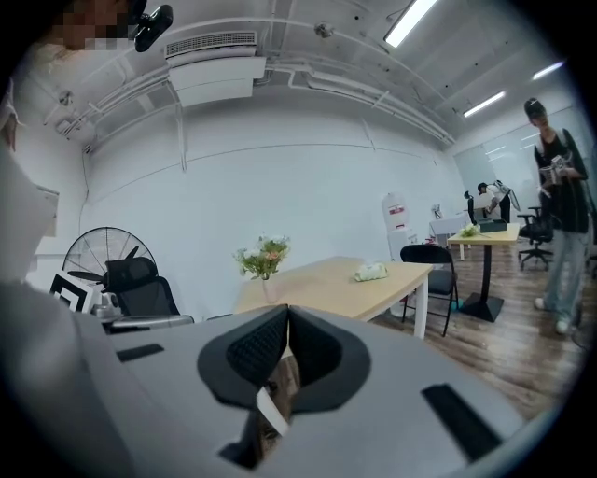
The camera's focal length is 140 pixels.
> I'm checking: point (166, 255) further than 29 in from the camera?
Yes.
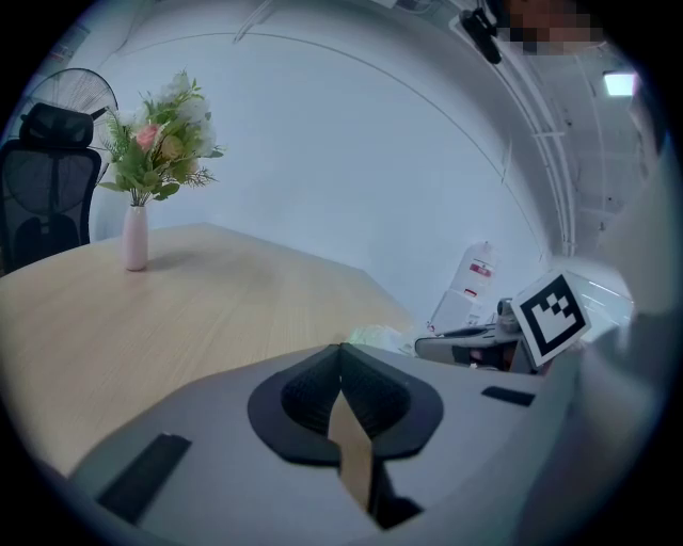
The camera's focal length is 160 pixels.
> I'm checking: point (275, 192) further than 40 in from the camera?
No.
